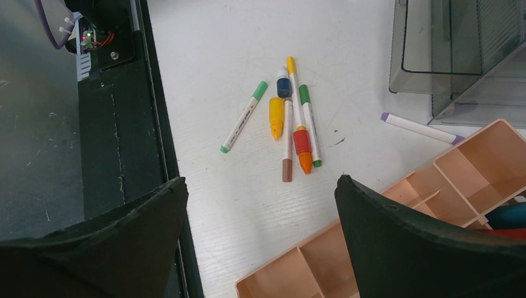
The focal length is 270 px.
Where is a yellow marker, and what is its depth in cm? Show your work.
Position in the image: (276, 112)
Endpoints: (276, 97), (276, 139)
Apparent span = 139 - 97 = 42 px
Physical span ≈ 6.1 cm
Distance = focal length · physical span / apparent span = 270 · 6.1 / 42 = 39.2 cm
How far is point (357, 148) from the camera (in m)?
0.364
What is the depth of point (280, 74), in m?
0.397
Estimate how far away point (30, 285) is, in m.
0.053
